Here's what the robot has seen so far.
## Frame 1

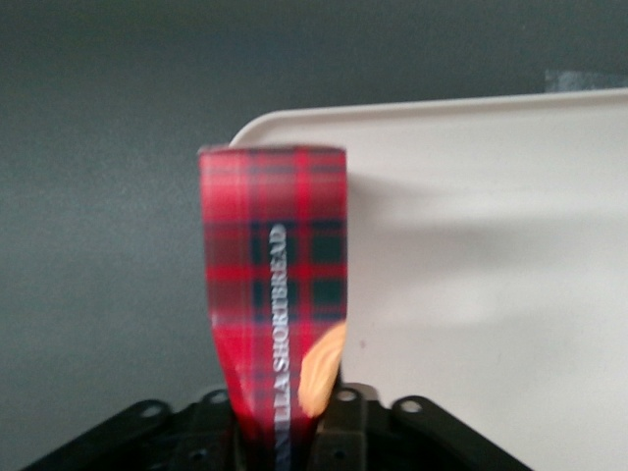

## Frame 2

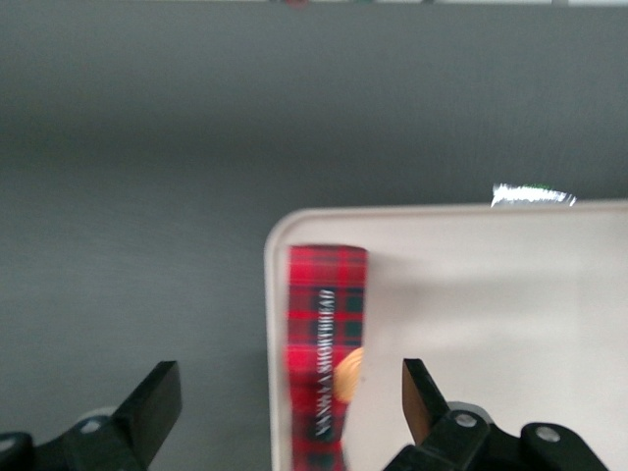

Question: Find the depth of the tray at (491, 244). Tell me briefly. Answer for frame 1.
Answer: Looks like 21.6 centimetres.

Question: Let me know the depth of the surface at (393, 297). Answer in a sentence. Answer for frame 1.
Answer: I'd say 21.6 centimetres.

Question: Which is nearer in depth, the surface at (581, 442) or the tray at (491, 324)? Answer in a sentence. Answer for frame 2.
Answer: The surface at (581, 442) is closest.

